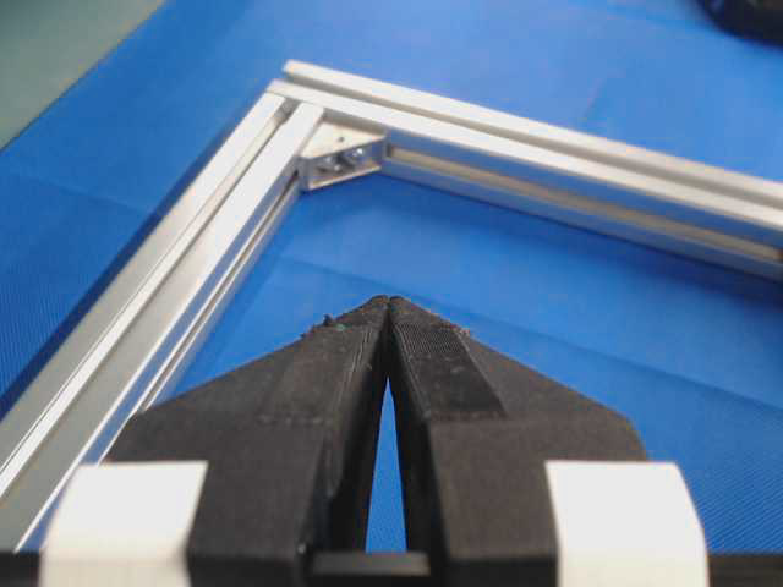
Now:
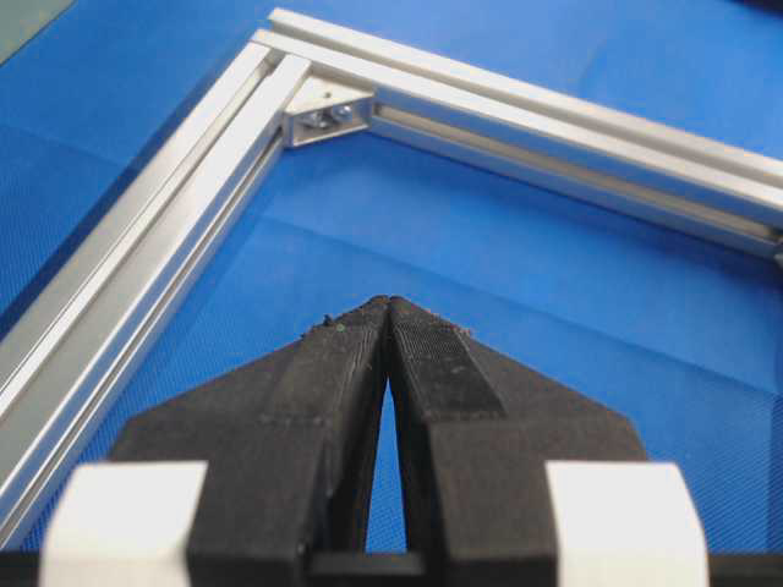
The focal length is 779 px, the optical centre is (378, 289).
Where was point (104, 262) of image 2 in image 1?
[130, 304]
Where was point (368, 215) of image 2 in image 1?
[383, 252]
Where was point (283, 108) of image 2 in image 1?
[298, 153]
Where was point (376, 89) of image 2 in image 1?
[387, 132]
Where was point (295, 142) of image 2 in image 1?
[311, 185]
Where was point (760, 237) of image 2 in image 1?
[769, 260]
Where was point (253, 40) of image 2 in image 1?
[269, 91]
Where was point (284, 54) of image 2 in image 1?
[298, 103]
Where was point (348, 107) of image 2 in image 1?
[360, 150]
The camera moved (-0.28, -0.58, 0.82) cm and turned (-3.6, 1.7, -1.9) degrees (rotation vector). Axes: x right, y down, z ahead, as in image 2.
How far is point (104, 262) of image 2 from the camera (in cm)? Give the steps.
In image 1: (130, 304)
Lens distortion: small
Without the rotation = (130, 304) rotated by (3.6, -1.7, 1.9) degrees = (104, 246)
Parallax in y = 246 - 262 = -16 px
Pixels from centre = 246 - 289 = -43 px
Depth = (focal length · move down - pixels from centre · move ahead) / parallax = (779 · (-0.58) - (-43) · 0.82) / (-16) = (-451.82 - (-35.26)) / (-16) = -416.56 / (-16) = 26.0 cm
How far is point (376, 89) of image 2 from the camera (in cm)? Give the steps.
In image 1: (387, 132)
Lens distortion: small
Without the rotation = (387, 132) rotated by (3.6, -1.7, 1.9) degrees = (370, 80)
Parallax in y = 80 - 89 = -9 px, too small to triangulate
Estimated depth ≈ 32.9 cm
